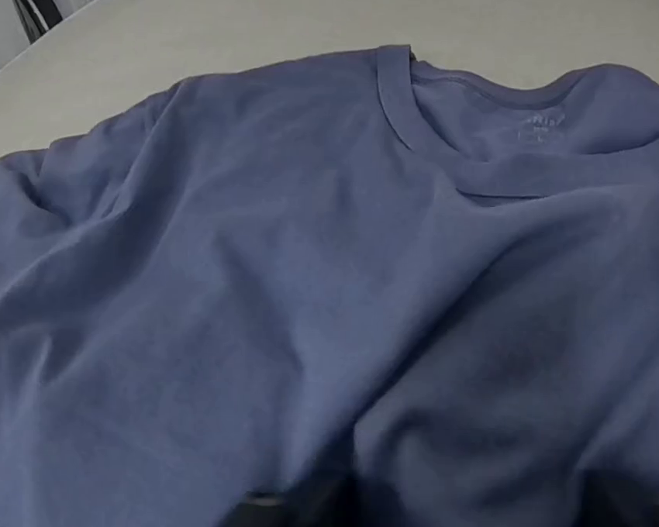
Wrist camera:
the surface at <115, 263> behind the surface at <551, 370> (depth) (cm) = 8.0
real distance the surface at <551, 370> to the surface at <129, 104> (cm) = 29.5
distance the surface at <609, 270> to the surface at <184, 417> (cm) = 16.0
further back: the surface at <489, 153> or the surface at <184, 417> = surface at <489, 153>
